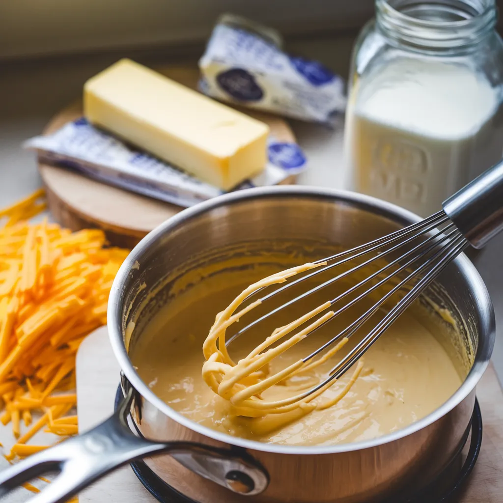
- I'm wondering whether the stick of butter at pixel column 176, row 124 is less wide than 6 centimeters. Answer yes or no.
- yes
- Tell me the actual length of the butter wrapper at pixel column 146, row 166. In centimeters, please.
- My estimate is 15.6 centimeters.
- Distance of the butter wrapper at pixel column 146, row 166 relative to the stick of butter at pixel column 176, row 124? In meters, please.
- It comes to 0.029 meters.
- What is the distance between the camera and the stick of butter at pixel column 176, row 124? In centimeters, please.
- Around 61.7 centimeters.
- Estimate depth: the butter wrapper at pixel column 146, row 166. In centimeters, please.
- 62.0 centimeters from the camera.
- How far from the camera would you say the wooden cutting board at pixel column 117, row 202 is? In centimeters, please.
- Around 60.8 centimeters.
